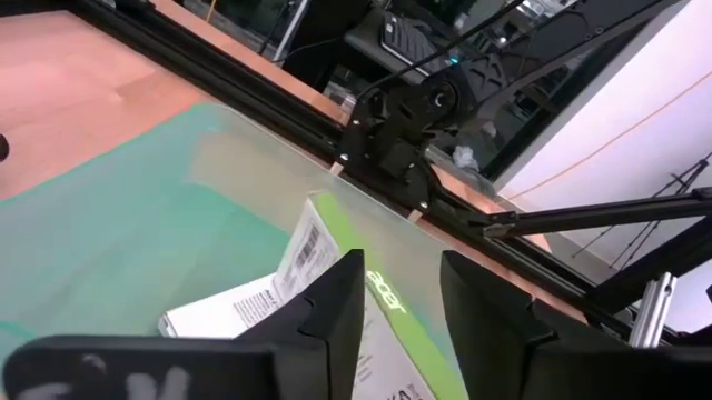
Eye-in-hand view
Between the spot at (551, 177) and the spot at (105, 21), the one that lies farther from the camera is the spot at (551, 177).
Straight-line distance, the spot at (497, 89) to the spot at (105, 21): 388 mm.
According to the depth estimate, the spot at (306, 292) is 76 mm from the camera.
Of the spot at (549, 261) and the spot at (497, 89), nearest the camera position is the spot at (497, 89).
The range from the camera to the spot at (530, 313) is 66 mm.
